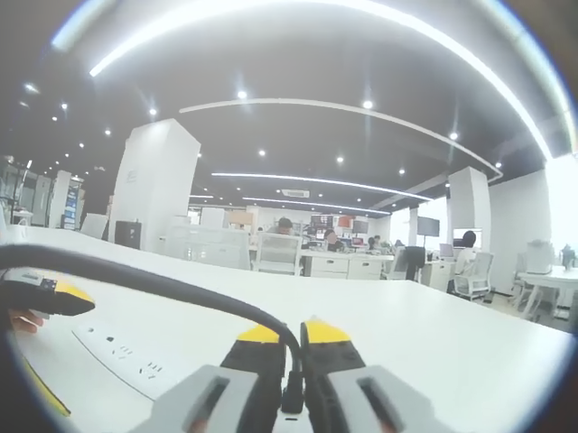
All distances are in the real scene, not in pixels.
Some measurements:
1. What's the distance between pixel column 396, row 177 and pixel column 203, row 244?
The distance is about 15.8 feet.
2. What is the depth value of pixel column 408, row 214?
Around 16.3 feet.
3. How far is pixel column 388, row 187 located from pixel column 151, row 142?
Around 18.0 feet, point to point.
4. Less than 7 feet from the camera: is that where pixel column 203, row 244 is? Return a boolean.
true
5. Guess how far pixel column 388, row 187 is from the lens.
The depth is 15.7 feet.
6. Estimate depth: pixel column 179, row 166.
I'd estimate 8.4 feet.
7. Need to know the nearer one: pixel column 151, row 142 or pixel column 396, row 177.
Pixel column 151, row 142 is in front.
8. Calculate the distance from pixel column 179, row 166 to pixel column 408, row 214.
Approximately 19.1 feet.
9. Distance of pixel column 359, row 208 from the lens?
I'd say 16.1 feet.
